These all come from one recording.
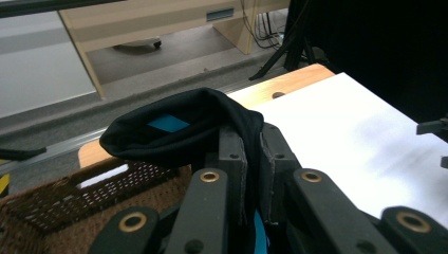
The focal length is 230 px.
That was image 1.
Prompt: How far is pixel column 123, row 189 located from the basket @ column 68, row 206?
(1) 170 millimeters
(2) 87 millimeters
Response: (2) 87 millimeters

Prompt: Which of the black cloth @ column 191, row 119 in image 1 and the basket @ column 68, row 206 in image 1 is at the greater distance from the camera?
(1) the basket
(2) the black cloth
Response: (1) the basket

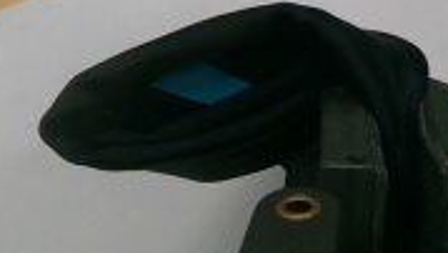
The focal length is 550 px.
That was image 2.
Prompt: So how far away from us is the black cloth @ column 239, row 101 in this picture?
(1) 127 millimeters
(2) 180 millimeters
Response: (1) 127 millimeters

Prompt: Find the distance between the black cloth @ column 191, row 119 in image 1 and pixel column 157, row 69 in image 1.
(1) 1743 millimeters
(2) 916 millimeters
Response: (1) 1743 millimeters

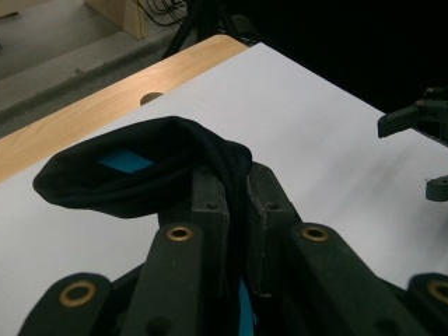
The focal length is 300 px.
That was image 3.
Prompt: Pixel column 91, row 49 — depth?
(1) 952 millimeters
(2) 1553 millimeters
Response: (2) 1553 millimeters

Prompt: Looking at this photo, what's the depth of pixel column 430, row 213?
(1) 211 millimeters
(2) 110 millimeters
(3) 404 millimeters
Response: (3) 404 millimeters

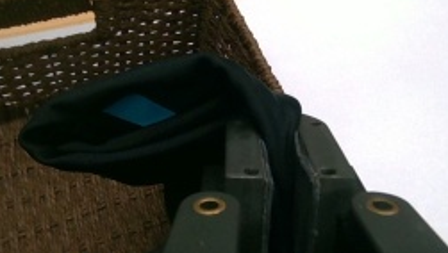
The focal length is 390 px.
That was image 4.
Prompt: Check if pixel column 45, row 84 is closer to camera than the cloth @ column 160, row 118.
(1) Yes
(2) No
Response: (2) No

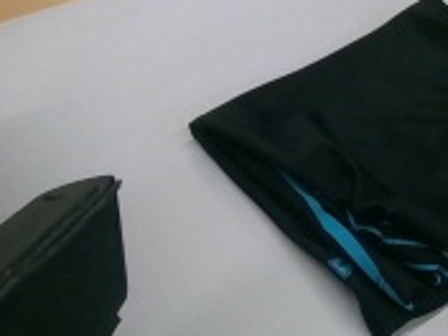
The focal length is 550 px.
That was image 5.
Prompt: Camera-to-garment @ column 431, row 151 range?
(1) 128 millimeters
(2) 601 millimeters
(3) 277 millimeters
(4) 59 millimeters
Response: (3) 277 millimeters

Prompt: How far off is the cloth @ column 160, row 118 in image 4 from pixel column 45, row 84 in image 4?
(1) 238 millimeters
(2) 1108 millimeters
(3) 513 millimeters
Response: (1) 238 millimeters

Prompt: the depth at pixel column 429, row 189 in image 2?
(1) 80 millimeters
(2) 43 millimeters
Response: (1) 80 millimeters

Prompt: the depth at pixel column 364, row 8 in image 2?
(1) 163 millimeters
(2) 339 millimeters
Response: (2) 339 millimeters

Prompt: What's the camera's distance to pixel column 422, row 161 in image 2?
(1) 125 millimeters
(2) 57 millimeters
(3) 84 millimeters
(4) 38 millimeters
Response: (3) 84 millimeters

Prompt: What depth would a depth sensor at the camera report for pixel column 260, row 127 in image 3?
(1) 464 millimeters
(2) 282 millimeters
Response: (1) 464 millimeters

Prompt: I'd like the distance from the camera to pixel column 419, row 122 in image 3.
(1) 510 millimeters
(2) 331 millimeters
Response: (2) 331 millimeters

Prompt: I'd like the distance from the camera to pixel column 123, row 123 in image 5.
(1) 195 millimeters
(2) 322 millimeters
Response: (2) 322 millimeters

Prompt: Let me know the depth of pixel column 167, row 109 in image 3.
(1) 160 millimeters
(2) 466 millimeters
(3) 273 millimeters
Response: (2) 466 millimeters

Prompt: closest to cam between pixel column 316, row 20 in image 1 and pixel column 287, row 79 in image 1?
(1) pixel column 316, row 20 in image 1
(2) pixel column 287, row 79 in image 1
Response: (2) pixel column 287, row 79 in image 1

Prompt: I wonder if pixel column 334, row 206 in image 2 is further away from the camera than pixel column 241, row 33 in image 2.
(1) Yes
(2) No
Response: (2) No

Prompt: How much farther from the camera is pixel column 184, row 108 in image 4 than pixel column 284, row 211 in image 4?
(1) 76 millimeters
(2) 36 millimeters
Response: (2) 36 millimeters

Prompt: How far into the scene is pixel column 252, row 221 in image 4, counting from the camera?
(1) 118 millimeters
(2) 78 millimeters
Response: (2) 78 millimeters

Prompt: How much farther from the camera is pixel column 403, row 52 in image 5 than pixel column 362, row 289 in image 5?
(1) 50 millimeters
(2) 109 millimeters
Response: (2) 109 millimeters

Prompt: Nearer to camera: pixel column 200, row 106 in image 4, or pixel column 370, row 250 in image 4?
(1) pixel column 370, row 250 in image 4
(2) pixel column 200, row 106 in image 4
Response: (1) pixel column 370, row 250 in image 4

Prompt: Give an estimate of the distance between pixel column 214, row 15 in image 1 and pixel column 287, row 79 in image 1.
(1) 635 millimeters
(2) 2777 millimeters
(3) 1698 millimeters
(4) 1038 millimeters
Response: (4) 1038 millimeters

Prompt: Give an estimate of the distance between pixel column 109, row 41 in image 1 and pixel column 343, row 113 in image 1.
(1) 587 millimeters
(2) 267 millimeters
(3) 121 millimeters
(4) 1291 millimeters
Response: (4) 1291 millimeters

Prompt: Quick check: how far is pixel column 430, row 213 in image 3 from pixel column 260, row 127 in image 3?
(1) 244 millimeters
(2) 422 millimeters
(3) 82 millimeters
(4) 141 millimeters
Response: (1) 244 millimeters

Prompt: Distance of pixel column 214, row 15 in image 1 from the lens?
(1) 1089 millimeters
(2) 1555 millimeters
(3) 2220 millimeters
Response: (2) 1555 millimeters

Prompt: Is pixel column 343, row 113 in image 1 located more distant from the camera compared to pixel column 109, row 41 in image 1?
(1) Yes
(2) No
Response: (2) No

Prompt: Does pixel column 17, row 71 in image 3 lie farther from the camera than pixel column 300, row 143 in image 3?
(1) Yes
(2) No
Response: (1) Yes

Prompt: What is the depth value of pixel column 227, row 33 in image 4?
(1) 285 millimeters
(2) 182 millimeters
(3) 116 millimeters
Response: (1) 285 millimeters

